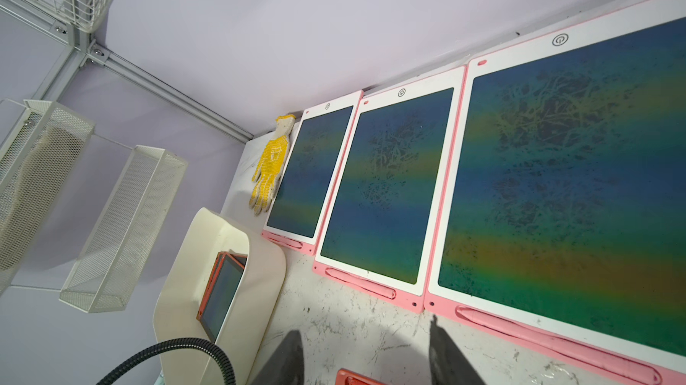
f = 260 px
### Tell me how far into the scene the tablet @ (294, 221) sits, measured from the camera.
The tablet @ (294, 221) is at a depth of 0.468 m.

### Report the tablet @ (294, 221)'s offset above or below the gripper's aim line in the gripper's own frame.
The up/down move of the end effector in its own frame that lines it up with the tablet @ (294, 221) is 0.159 m down.

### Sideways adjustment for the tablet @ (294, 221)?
The left/right gap between the gripper fingers and the tablet @ (294, 221) measures 0.126 m to the left.

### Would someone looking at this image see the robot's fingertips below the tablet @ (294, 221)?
Yes.

